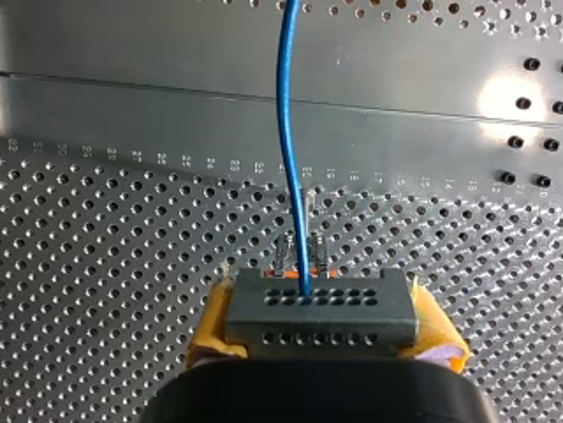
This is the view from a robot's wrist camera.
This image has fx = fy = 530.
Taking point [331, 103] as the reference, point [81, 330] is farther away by 0.066 metres.
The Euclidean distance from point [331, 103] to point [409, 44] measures 0.074 metres.
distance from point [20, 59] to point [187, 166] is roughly 0.148 metres
